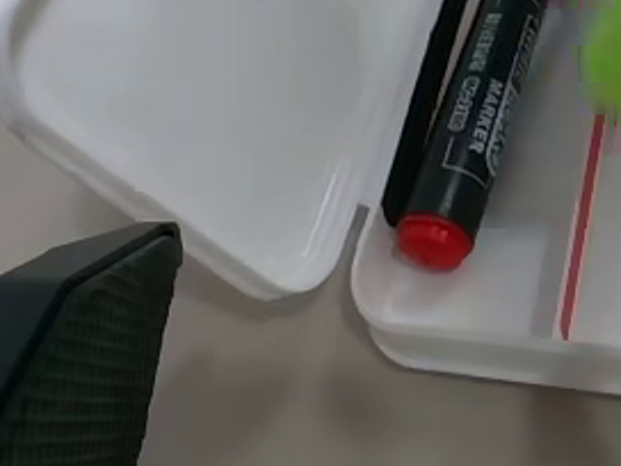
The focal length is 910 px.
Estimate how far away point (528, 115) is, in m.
0.252
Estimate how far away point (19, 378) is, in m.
0.065
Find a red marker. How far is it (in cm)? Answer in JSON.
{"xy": [482, 90], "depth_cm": 24.0}
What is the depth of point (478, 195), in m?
0.227
